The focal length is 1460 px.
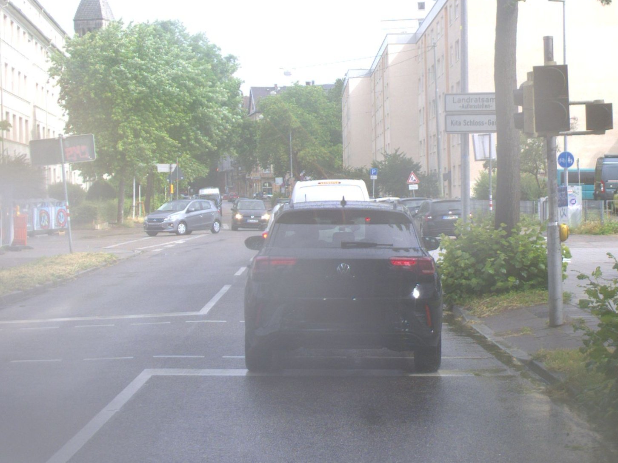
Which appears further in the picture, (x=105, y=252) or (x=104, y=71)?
(x=104, y=71)

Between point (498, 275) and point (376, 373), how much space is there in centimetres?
757

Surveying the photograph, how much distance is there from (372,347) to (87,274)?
1919 centimetres

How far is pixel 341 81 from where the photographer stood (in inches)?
1044

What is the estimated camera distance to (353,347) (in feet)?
41.1

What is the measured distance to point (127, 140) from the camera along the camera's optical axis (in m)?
76.0

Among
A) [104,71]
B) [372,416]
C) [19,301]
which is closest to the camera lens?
[372,416]

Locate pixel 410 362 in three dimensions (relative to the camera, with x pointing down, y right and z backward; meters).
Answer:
(1.11, 0.87, -12.43)

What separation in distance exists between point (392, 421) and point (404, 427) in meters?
0.32

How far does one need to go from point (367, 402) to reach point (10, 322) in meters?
9.39

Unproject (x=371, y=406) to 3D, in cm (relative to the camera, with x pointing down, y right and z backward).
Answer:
(146, 53, -1228)

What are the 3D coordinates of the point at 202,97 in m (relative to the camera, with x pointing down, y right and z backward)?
(-7.07, -5.64, -77.06)

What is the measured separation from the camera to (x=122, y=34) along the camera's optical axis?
75640mm

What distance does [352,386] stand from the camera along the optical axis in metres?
12.3

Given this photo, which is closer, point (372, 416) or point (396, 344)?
point (372, 416)

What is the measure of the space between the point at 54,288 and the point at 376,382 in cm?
1536

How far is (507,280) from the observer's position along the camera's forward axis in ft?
65.8

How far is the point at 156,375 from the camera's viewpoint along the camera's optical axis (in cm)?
1276

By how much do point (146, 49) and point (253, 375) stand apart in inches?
2650

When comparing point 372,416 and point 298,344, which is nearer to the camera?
point 372,416

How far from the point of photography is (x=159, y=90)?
7432cm

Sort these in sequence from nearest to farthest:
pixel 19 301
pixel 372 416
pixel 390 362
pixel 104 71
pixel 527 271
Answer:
pixel 372 416
pixel 390 362
pixel 527 271
pixel 19 301
pixel 104 71

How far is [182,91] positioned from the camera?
2938 inches
